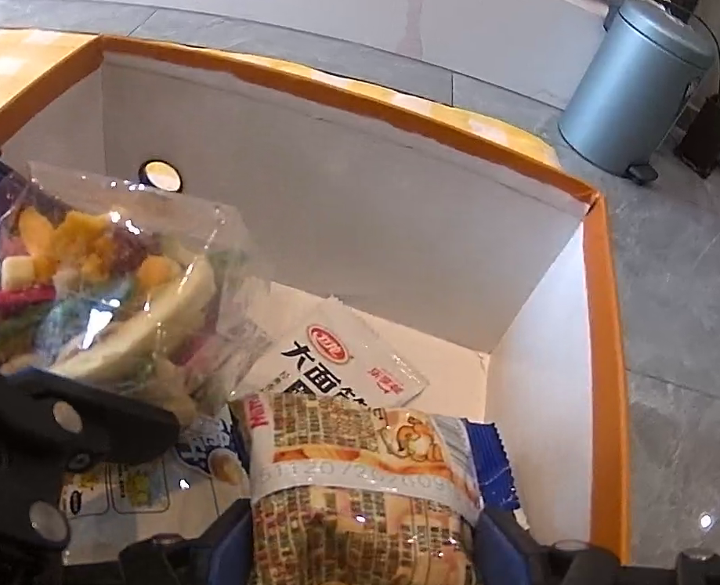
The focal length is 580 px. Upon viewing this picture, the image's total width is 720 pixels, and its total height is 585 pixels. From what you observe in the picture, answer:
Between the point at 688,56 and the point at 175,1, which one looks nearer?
the point at 688,56

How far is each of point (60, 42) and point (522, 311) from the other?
41.3 centimetres

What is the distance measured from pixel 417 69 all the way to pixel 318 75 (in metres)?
1.03

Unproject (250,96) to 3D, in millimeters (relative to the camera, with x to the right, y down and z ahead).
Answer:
(-41, -75, 212)

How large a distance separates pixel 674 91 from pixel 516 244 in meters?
1.17

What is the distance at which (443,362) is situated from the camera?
0.28 meters

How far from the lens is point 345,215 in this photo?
0.808 ft

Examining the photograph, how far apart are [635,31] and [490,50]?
37.3 centimetres

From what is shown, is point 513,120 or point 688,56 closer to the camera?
point 688,56

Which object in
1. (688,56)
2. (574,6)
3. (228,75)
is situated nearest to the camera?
(228,75)

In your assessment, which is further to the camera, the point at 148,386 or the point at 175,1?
the point at 175,1

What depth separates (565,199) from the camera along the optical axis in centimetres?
21.4

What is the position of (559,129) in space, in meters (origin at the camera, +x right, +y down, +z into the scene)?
(0.484, -0.412, 1.359)

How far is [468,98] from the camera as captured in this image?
1.34 meters

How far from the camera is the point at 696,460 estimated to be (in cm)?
80.0

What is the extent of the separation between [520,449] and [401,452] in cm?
9.0

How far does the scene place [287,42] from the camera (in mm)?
1331

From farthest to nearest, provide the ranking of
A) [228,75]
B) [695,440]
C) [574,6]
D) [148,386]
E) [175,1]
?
[175,1] → [574,6] → [695,440] → [228,75] → [148,386]

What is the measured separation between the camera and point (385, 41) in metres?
1.37

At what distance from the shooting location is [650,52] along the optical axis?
1074 mm

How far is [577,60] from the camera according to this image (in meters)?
1.31

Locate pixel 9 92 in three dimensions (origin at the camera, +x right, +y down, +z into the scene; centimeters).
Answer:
(-25.0, -15.3, 35.3)

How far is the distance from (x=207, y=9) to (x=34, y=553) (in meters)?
1.52
